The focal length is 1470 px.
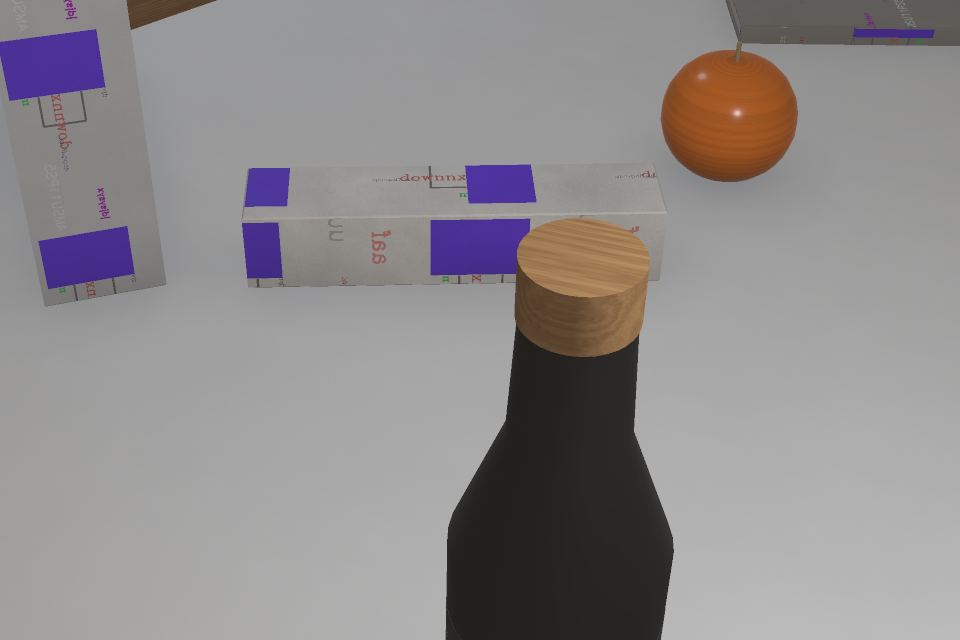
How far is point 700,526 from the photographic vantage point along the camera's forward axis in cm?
58.2

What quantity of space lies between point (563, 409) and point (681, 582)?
240mm

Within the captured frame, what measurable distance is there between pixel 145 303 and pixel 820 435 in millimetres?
312

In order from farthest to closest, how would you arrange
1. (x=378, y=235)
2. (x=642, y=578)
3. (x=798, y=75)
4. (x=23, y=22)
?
(x=798, y=75)
(x=378, y=235)
(x=23, y=22)
(x=642, y=578)

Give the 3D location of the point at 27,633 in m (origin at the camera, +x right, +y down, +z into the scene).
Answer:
(-0.164, 0.114, 0.534)

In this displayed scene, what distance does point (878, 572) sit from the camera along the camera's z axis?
1.856 ft

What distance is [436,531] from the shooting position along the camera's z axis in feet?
1.894

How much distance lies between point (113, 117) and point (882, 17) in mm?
494

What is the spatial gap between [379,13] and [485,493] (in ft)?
1.961

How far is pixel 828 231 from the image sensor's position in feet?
2.436

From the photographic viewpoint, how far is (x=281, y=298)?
690 millimetres

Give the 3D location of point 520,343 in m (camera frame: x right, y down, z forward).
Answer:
(0.009, 0.005, 0.340)

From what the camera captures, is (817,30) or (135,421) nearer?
(135,421)

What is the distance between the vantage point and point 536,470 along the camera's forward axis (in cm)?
35.5

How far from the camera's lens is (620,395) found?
34.3 centimetres

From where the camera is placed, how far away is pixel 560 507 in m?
0.355

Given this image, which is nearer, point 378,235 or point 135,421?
point 135,421

